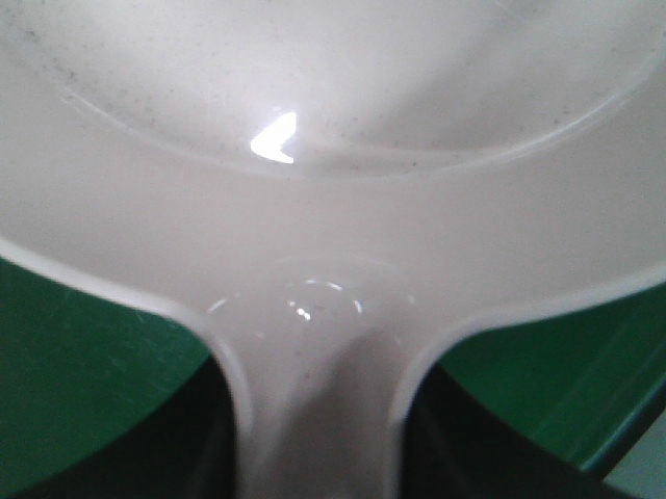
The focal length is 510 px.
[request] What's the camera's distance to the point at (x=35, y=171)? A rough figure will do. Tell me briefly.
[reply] 11 cm, roughly.
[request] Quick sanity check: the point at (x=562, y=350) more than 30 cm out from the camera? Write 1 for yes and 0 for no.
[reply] 0
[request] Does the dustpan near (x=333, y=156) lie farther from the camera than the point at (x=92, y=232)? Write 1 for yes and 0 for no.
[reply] 1
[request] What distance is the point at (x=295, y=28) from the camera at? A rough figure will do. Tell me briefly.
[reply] Roughly 12 cm.
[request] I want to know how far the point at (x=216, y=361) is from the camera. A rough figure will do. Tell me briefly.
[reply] Maybe 9 cm.
